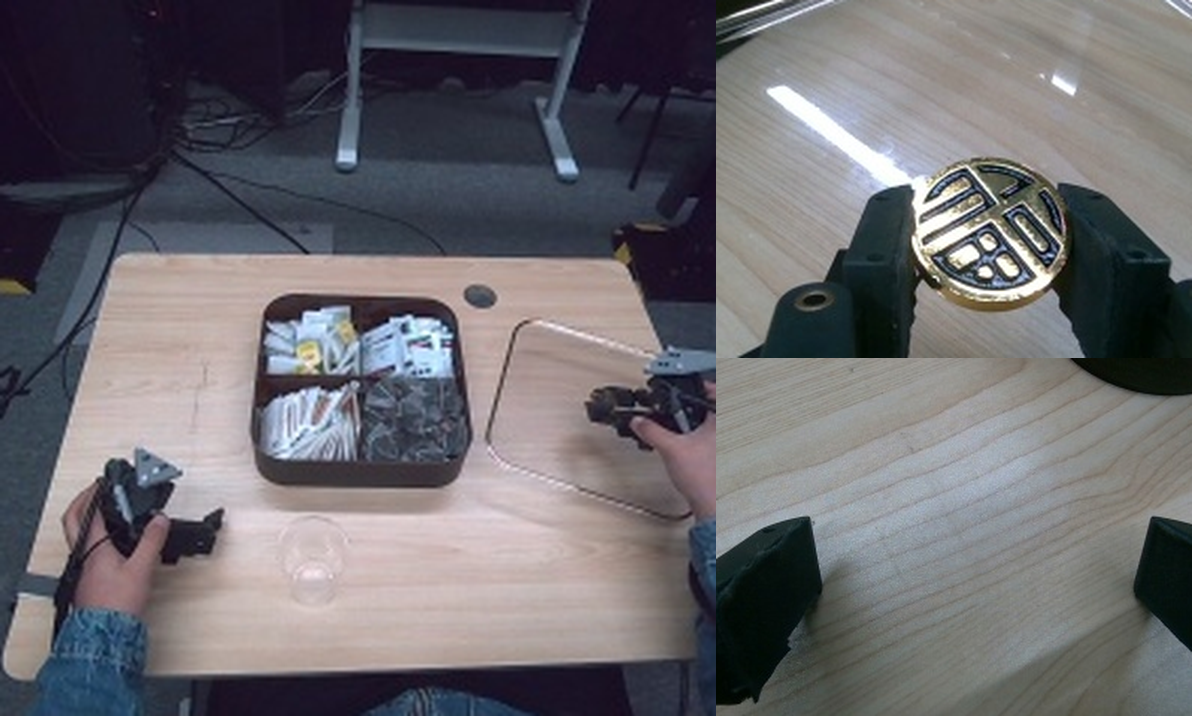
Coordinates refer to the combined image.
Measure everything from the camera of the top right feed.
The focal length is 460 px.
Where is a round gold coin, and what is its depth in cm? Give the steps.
Pixel: (990, 230)
Edge pixels: (914, 232), (1068, 232)
Span in the image = 1068 − 914 = 154 px
True span ≈ 2.8 cm
Depth = focal length × true span ÷ span in the image = 460 × 2.8 ÷ 154 = 8.4 cm
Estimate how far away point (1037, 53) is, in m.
0.213
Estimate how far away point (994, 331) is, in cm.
14.6
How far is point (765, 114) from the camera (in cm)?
19.7
